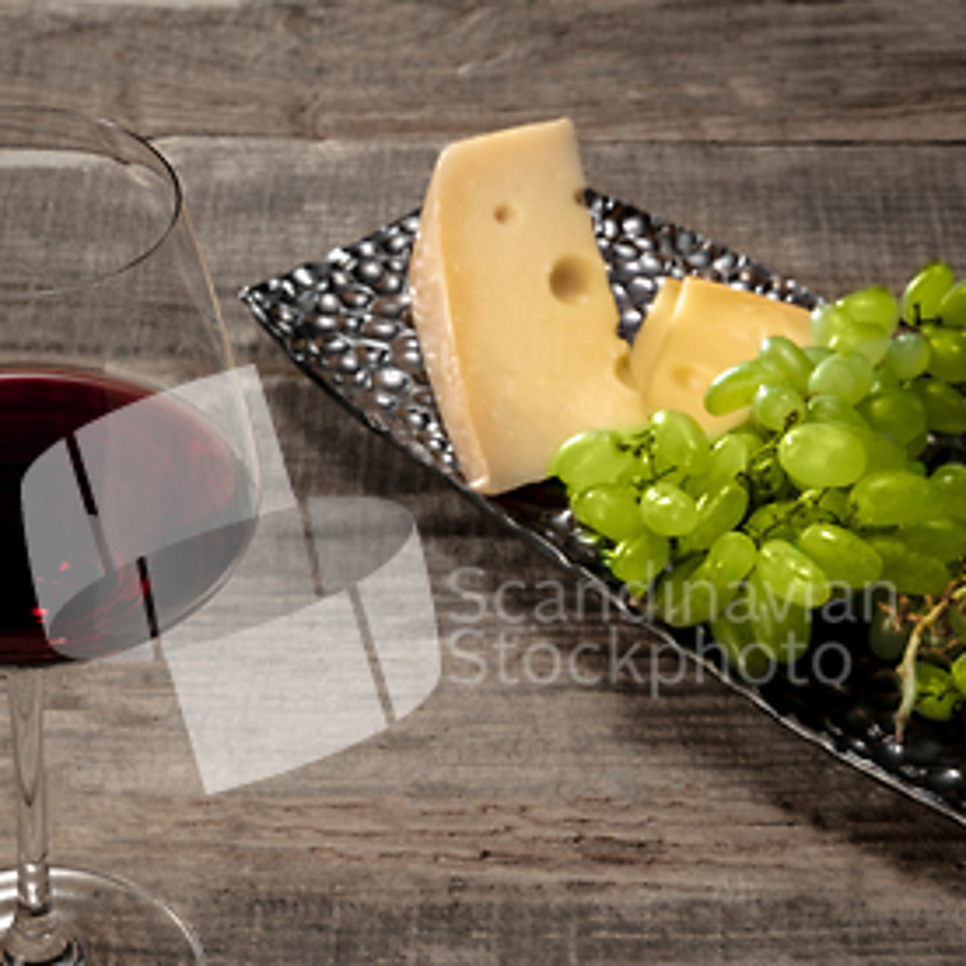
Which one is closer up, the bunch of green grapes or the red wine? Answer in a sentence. The red wine is closest.
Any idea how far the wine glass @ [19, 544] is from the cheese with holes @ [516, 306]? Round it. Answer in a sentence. It comes to 29 centimeters.
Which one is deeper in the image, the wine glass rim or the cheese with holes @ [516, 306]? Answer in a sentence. It's the cheese with holes.
